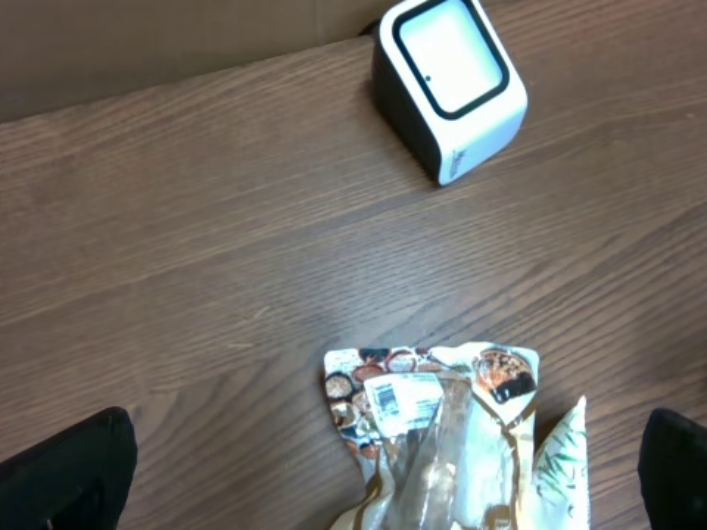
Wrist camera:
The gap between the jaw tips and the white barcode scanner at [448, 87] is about 30.8 centimetres.
